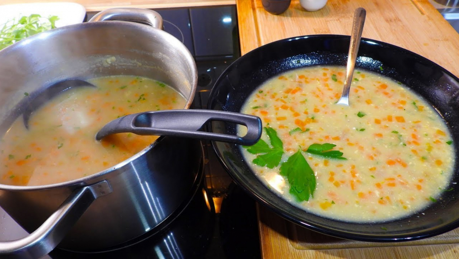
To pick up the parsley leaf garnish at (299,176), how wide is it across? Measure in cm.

Approx. 2.6 cm.

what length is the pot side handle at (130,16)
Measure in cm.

Approx. 8.3 cm.

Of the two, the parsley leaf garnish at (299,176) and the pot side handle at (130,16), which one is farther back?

The pot side handle.

